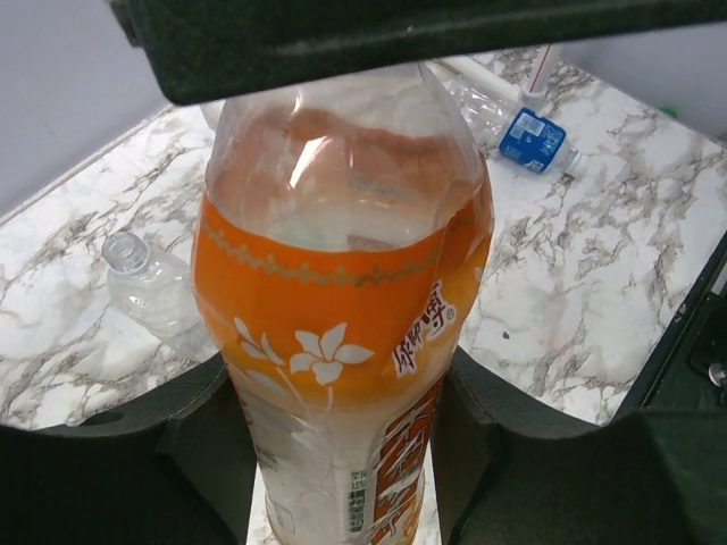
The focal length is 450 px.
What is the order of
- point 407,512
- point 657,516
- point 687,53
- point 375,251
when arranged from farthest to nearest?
point 687,53
point 407,512
point 375,251
point 657,516

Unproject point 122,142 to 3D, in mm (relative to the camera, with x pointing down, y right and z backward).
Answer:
(-192, -346, -623)

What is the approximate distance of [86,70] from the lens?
549 millimetres

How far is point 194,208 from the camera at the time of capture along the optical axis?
57.8 cm

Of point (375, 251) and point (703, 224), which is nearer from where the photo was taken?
point (375, 251)

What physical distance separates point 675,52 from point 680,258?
1.063 ft

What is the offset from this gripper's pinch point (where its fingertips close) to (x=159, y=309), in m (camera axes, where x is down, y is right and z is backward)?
(0.007, -0.164, -0.216)

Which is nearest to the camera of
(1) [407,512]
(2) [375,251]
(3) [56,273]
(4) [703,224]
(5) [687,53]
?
(2) [375,251]

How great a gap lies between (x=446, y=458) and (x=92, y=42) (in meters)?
0.646

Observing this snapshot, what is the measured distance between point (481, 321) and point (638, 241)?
24.7cm

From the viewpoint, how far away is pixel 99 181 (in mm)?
594

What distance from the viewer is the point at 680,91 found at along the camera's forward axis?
0.680 meters

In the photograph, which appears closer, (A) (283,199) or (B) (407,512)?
(A) (283,199)

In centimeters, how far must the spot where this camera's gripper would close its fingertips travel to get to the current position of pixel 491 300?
41.5

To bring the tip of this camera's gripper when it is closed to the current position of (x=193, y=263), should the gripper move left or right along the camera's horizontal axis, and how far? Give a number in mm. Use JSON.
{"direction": "left", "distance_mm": 24}

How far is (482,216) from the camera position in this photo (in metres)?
0.083

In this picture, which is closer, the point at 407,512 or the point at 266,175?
the point at 266,175

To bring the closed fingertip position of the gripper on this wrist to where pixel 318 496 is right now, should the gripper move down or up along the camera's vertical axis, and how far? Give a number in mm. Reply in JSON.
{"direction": "down", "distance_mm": 35}

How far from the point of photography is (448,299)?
80 mm

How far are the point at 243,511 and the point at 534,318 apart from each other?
473mm

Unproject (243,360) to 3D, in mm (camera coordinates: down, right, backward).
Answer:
(14, -22, -78)

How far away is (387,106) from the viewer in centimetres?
7.2

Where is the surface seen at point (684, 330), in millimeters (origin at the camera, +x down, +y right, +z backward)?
(63, 377, -523)

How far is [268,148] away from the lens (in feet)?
0.231

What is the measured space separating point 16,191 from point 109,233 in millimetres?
140

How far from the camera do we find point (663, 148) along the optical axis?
2.108 feet
